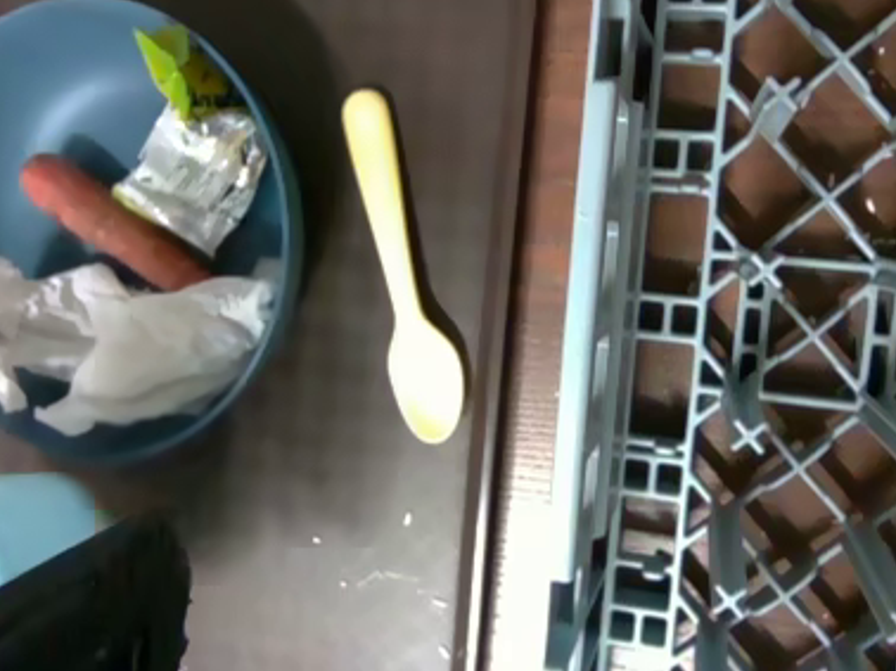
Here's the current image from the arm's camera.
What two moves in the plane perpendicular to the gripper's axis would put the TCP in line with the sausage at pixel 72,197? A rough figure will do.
left by 22 cm, then down by 4 cm
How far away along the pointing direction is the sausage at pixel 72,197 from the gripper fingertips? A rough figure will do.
approximately 27 cm
